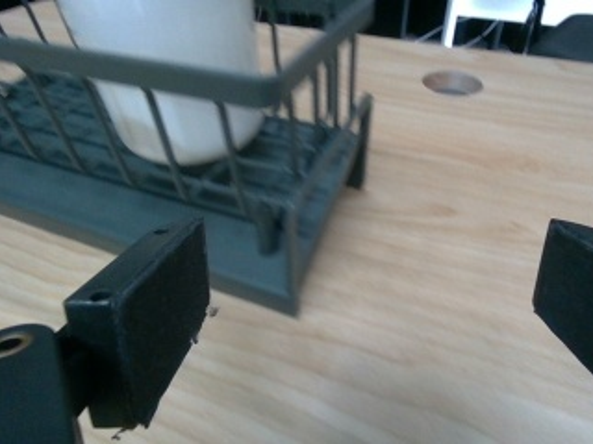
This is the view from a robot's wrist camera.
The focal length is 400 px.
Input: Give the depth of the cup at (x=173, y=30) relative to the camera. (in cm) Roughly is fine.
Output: 14 centimeters
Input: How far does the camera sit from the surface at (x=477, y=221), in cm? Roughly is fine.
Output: 21 centimeters
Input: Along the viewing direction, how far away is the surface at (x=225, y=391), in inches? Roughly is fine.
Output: 6 inches
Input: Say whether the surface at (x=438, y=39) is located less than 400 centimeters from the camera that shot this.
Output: Yes
